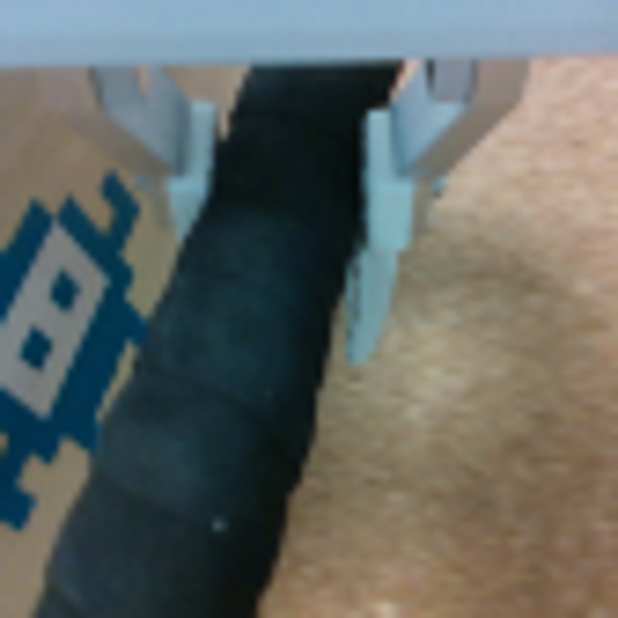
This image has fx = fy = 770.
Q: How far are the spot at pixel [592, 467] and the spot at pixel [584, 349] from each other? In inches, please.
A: 1.7
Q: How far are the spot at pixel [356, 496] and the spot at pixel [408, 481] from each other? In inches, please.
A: 0.7
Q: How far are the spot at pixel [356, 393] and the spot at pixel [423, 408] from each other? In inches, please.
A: 1.0
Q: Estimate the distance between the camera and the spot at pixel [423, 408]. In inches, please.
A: 10.8
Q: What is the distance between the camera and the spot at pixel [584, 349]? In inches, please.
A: 10.6
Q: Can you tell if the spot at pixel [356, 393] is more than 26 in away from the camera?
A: Nope
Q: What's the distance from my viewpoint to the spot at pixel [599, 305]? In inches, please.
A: 10.9
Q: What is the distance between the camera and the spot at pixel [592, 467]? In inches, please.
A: 9.7
